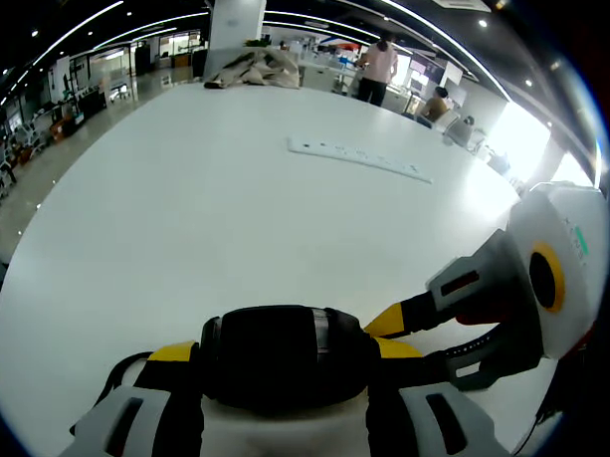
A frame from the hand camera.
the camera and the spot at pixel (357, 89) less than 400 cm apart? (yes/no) Yes.
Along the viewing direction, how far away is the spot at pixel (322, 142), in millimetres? 367 mm.
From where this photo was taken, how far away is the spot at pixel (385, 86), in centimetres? 231.1 cm.
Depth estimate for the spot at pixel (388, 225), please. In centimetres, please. 25.3 cm.
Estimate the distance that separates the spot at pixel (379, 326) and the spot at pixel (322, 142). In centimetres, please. 32.8 cm.
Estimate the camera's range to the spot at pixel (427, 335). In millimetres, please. 163 mm.
